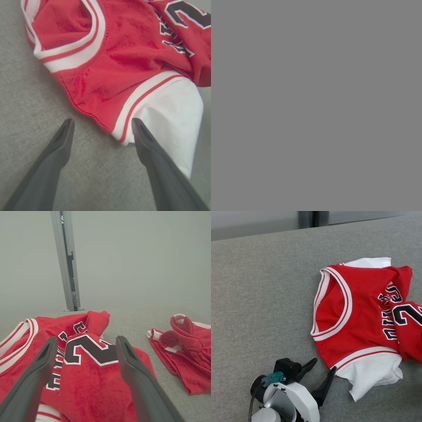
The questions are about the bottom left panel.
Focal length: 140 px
Tell me which of the spot at 125,348 and the grey post near 67,261 sits nearer to the lens.
The spot at 125,348 is the nearer one.
please estimate depth for the spot at 34,377
6.6 centimetres, roughly.
What's the camera depth reading for the spot at 182,323?
Estimated at 27.4 centimetres.
How far are the spot at 57,223 and the grey post near 67,261 from each other?
About 14.1 centimetres.
how far the spot at 149,378 from the spot at 125,348
About 2.5 centimetres.
Which one's further back, the spot at 36,329 or the spot at 57,223?
The spot at 57,223 is farther.
